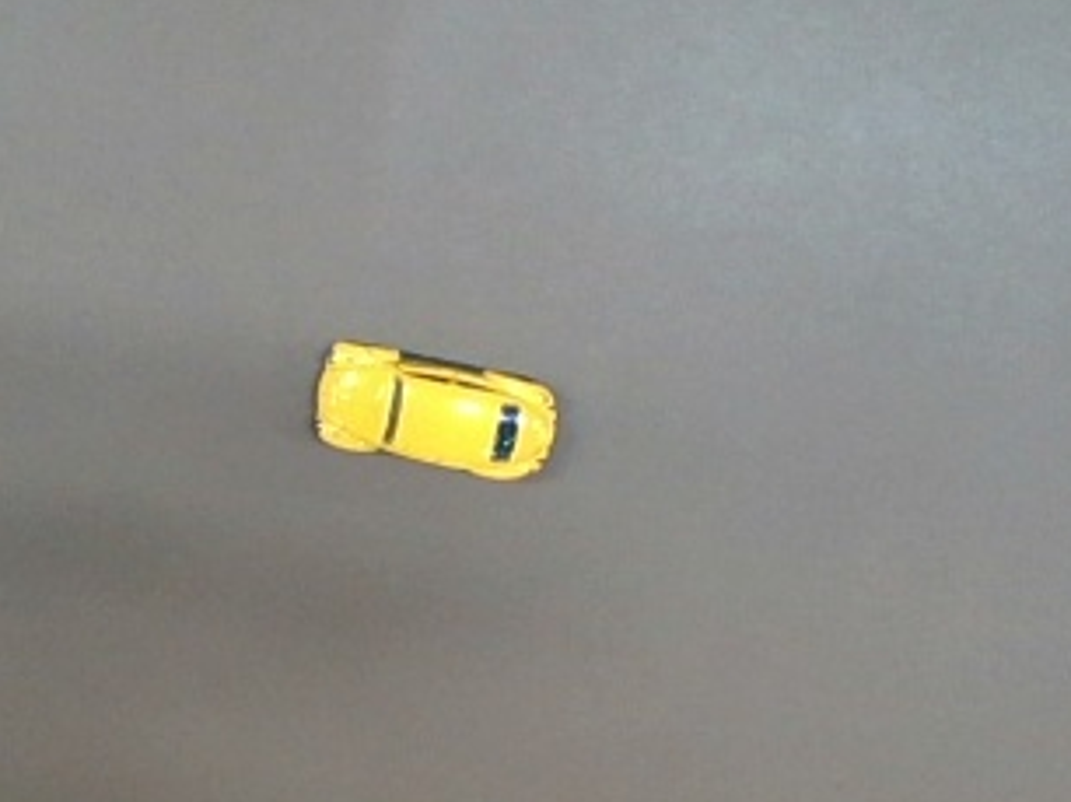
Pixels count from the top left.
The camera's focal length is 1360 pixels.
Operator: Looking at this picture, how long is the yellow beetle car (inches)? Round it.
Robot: My estimate is 4 inches.
